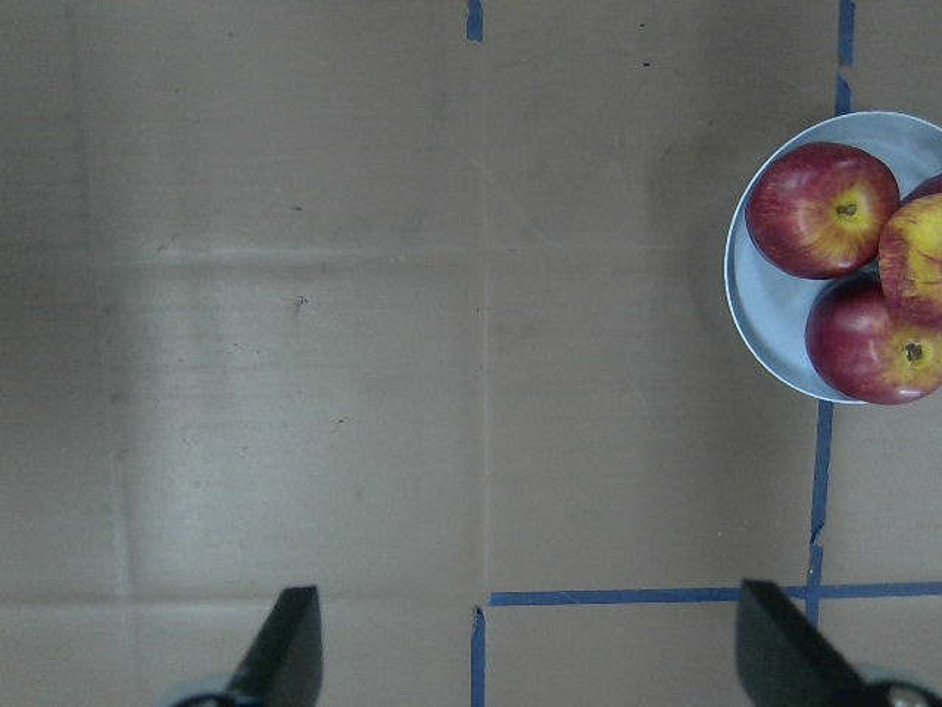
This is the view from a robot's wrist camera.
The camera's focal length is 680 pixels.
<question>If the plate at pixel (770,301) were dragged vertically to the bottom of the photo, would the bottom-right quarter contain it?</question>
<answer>yes</answer>
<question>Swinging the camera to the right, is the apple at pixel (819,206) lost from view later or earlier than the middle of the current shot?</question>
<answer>later</answer>
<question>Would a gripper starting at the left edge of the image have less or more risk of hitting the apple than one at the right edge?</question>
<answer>less</answer>
